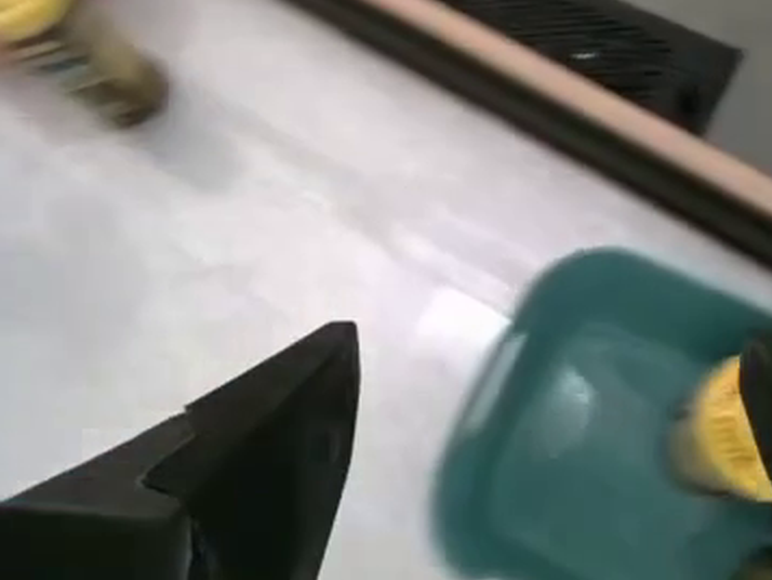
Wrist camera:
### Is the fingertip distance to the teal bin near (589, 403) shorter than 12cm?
No

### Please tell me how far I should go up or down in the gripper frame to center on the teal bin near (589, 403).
Down: 14.6cm

